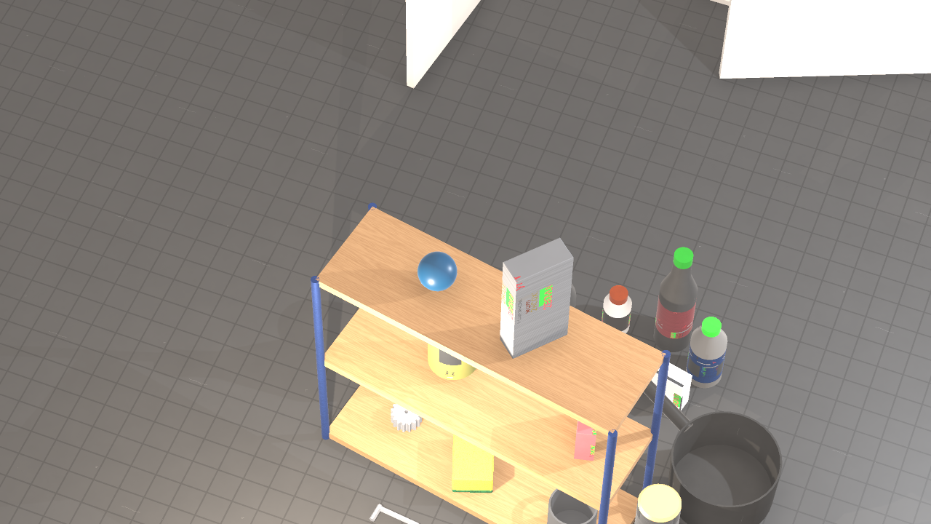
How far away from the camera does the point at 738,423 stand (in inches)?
151.35

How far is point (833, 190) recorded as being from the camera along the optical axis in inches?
165.21

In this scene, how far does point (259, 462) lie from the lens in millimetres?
3878

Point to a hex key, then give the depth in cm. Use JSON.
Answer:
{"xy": [391, 514], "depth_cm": 382.0}

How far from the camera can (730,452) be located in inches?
153.29

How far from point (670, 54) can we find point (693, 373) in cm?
68.5

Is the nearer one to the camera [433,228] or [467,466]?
[467,466]

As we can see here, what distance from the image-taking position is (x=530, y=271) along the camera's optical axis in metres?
3.330

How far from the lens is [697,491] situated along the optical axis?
3.852 m

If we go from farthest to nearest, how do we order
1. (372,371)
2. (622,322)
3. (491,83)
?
(491,83) → (622,322) → (372,371)

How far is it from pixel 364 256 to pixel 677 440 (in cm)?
59.9

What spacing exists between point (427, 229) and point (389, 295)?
0.614 meters

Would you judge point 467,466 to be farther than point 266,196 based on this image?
No

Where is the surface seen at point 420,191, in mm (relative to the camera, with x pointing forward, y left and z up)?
(4186, 76, 120)

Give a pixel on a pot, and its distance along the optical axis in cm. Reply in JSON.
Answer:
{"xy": [721, 466], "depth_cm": 387.9}

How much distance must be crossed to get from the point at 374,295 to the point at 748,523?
716 mm

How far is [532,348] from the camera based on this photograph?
348.1 centimetres

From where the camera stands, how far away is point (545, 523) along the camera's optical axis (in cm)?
380.5

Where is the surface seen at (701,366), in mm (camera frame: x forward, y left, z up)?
(3917, -374, -165)
